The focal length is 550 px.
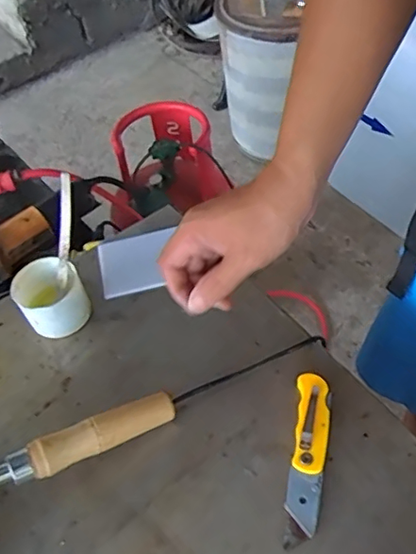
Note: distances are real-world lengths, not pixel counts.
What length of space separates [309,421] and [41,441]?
8.64 inches

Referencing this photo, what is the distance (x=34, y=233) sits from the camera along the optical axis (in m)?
0.87

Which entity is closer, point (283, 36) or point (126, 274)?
point (126, 274)

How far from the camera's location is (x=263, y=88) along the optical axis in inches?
68.42

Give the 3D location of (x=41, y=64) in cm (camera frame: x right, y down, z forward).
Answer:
(-69.8, -89.3, 240.4)

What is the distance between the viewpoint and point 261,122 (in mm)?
1762

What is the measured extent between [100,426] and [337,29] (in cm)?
35.5

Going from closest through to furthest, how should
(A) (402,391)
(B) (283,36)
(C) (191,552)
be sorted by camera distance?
(C) (191,552), (A) (402,391), (B) (283,36)

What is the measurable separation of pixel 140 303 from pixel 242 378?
0.14m

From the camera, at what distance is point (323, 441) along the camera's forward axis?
0.45m

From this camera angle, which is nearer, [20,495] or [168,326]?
[20,495]

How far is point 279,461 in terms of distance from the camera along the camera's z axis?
0.45 metres

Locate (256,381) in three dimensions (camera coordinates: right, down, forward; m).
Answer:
(0.045, 0.097, 0.505)

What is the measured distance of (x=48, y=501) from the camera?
0.46 m

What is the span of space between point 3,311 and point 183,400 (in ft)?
0.78

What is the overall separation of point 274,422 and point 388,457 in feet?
0.33

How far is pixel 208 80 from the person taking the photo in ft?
7.30

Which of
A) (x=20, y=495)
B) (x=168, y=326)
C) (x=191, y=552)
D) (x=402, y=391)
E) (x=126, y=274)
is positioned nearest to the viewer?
(x=191, y=552)

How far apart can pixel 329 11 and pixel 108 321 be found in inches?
13.85

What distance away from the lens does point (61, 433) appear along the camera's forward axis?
0.45m

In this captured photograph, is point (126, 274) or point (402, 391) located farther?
point (402, 391)

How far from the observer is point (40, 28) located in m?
2.31

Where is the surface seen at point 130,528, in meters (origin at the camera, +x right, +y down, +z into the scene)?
(-0.062, 0.202, 0.436)
